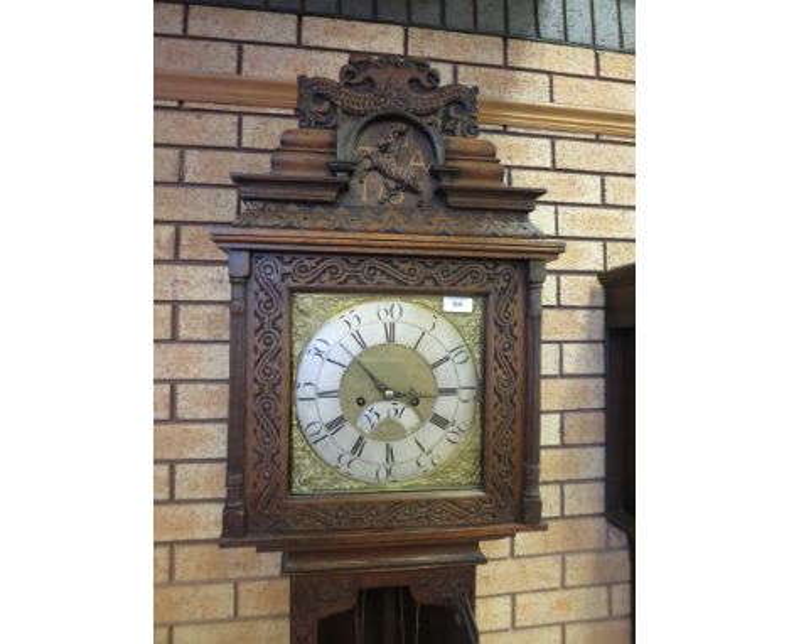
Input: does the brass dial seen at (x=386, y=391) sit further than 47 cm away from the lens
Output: yes
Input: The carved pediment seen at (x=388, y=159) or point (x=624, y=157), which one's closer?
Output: the carved pediment seen at (x=388, y=159)
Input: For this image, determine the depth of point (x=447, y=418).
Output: around 91.9 cm
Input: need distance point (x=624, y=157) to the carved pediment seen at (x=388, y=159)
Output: around 60.4 cm
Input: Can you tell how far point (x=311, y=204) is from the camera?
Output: around 89.3 cm
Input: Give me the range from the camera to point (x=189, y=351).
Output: around 107.7 cm
